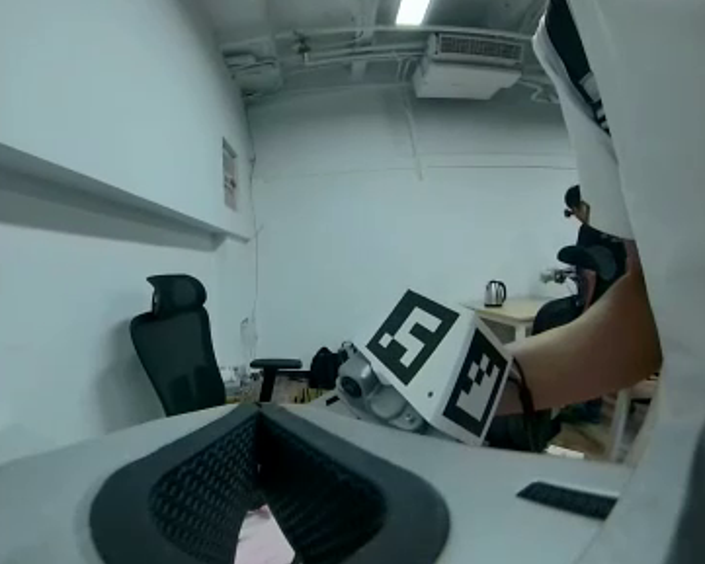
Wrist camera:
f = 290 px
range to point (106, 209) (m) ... 0.82
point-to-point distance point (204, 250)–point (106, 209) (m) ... 0.90
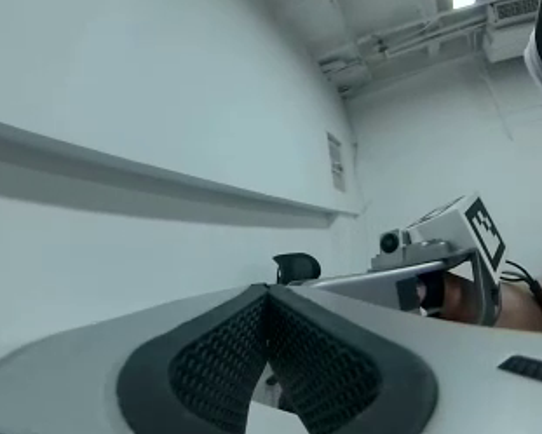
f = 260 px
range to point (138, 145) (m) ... 0.76
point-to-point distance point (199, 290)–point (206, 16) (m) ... 1.29
